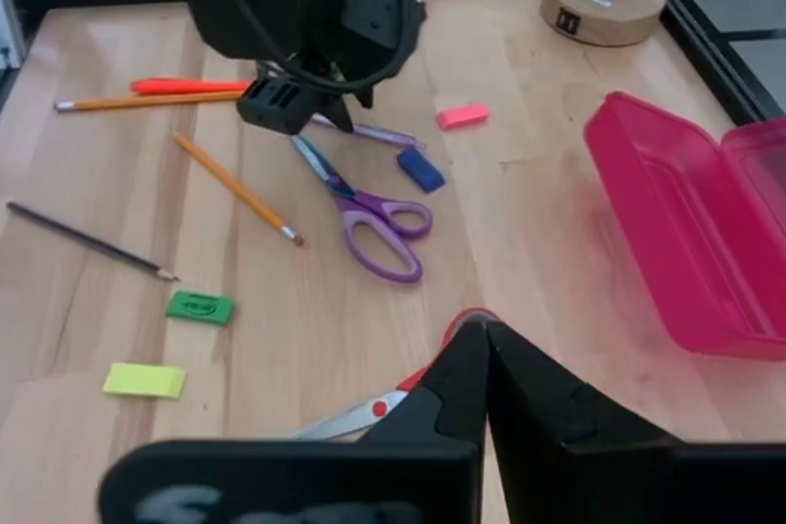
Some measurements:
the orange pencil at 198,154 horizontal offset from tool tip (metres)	left 0.224
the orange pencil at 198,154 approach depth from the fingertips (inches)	13.5
